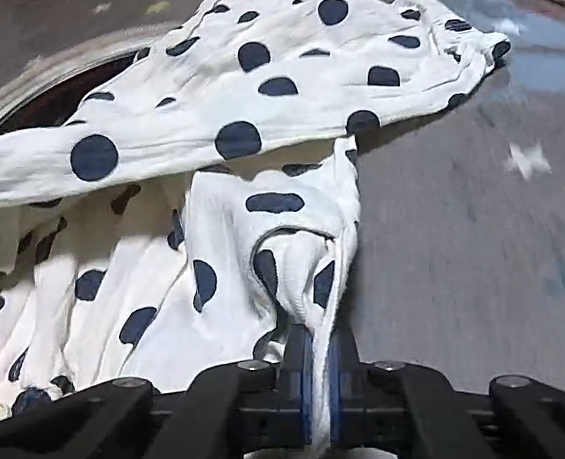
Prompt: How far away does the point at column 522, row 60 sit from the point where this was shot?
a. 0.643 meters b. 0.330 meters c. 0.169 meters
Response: b

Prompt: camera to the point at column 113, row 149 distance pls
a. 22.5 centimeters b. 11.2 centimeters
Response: a

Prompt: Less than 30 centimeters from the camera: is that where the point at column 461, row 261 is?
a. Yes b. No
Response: a

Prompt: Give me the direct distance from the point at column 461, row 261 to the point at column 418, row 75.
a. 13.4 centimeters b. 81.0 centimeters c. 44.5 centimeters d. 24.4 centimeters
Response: a

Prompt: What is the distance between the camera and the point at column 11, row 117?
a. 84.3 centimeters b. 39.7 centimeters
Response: b

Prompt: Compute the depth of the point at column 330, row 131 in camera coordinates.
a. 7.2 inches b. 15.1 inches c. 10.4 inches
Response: c

